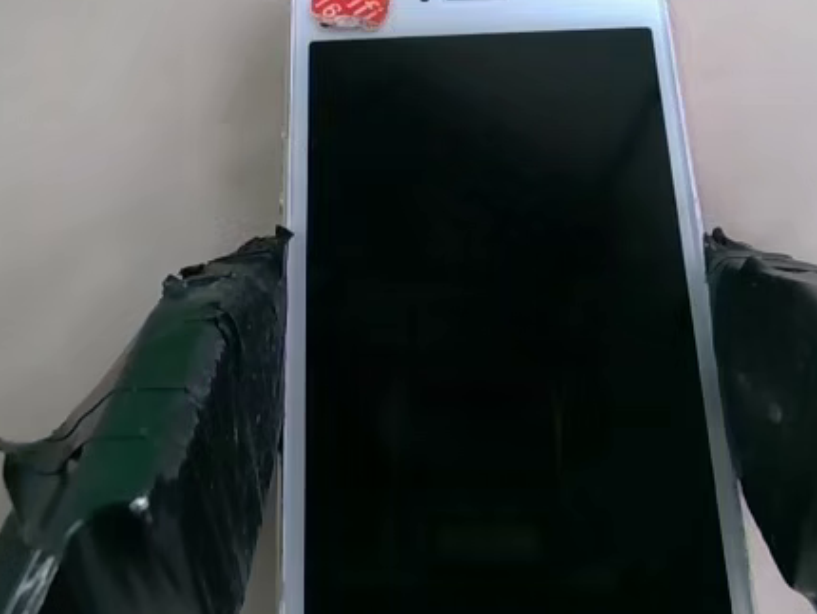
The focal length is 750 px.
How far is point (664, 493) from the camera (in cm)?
8.6
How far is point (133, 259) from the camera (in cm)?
11.0
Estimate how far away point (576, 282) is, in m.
0.096
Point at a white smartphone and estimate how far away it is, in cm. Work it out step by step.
Position in the image: (483, 331)
Edges: (289, 305), (707, 305)
Size in pixels = 707 - 289 = 418 px
Actual size ≈ 5.3 cm
Depth = focal length * actual size / size in pixels = 750 * 5.3 / 418 = 9.5 cm
